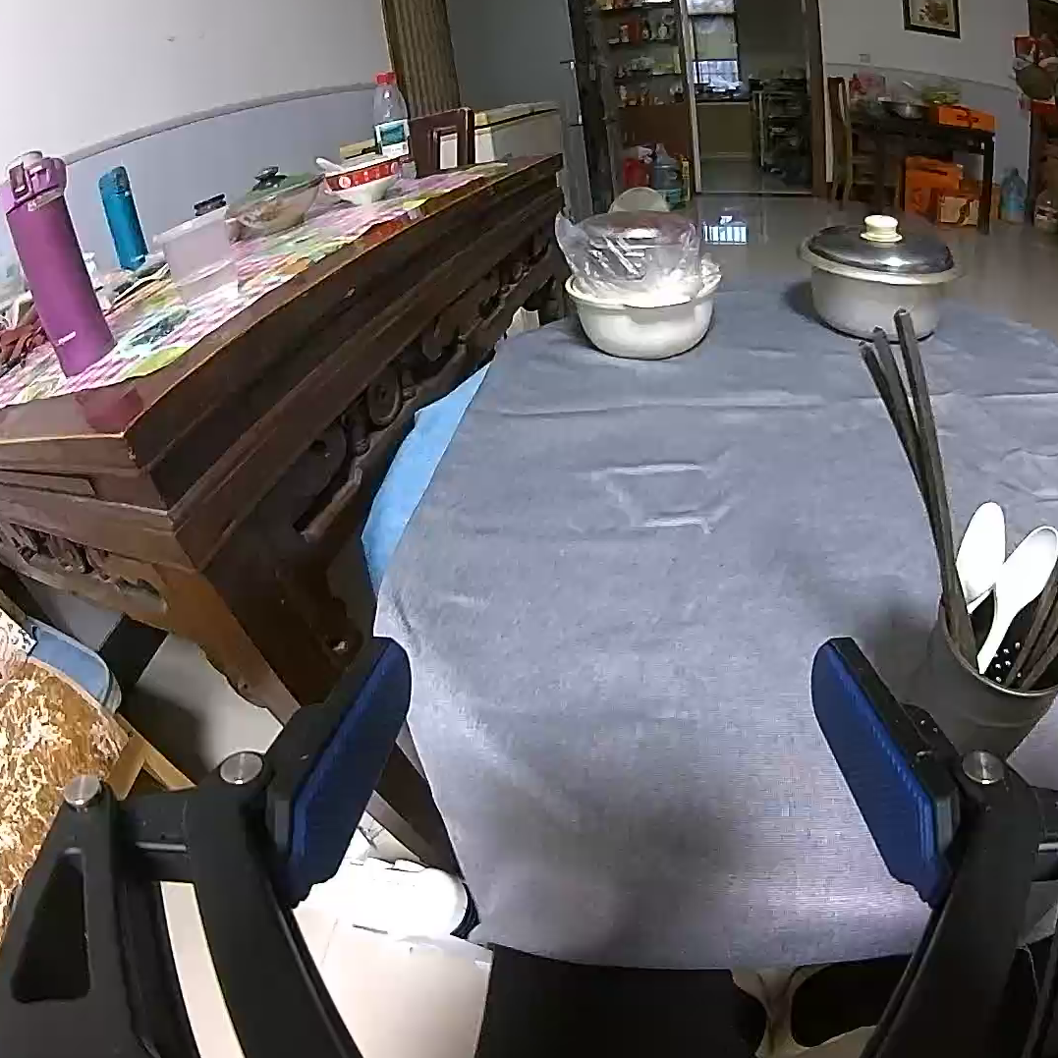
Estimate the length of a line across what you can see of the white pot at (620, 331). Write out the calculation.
True size ≈ 15.4 cm
Opposite edges: (579, 318), (711, 318)
Size in pixels = 711 - 579 = 132 px
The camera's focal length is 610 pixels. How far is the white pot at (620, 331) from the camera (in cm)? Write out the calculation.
Depth = focal length · true size / size in pixels = 610 · 15.4 / 132 = 71.2 cm
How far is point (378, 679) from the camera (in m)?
0.096
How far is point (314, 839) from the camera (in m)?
0.064
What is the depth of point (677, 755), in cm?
30.8
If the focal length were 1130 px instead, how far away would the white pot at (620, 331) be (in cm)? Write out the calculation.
Depth = focal length · true size / size in pixels = 1130 · 15.4 / 132 = 131.8 cm
